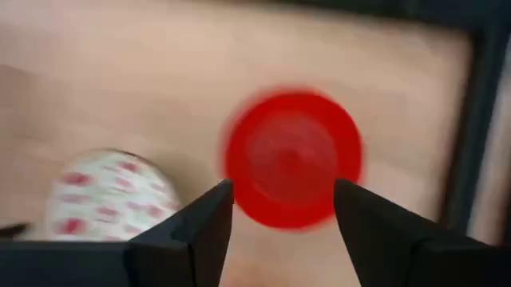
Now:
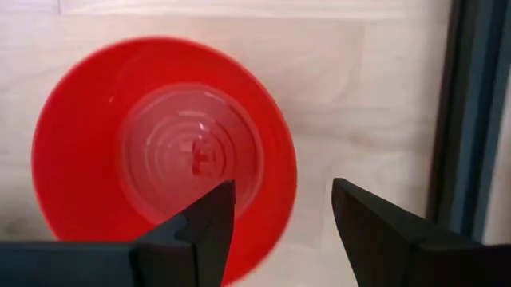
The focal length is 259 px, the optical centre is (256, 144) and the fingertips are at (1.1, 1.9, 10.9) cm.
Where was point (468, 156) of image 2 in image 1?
[466, 177]
